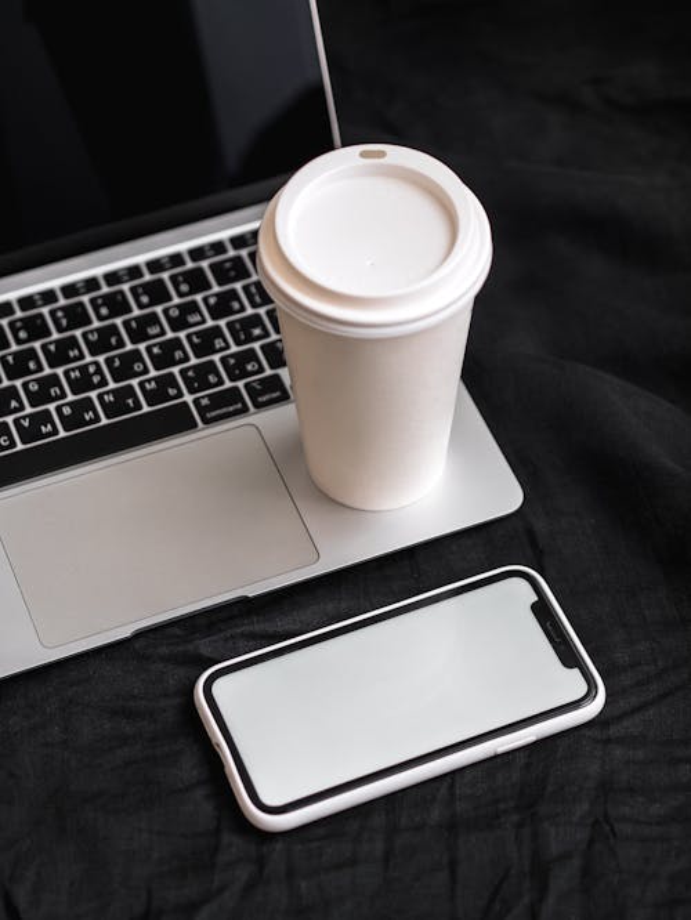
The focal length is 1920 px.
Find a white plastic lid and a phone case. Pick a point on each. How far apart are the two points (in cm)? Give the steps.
White plastic lid: at (375, 241), depth ≈ 67.3 cm
Phone case: at (402, 772), depth ≈ 72.5 cm
Difference in the image plane ≈ 19.5 cm
Depth difference = 72.5 - 67.3 = 5.2 cm
Distance = √(difference in the image plane² + depth difference²) = √(19.5² + 5.2²) = 20.2 cm
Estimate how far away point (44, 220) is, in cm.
81.2
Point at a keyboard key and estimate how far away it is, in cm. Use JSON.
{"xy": [221, 405], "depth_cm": 80.3}
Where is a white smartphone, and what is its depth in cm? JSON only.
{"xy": [397, 696], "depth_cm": 74.1}
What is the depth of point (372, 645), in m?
0.756
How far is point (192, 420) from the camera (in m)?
0.800
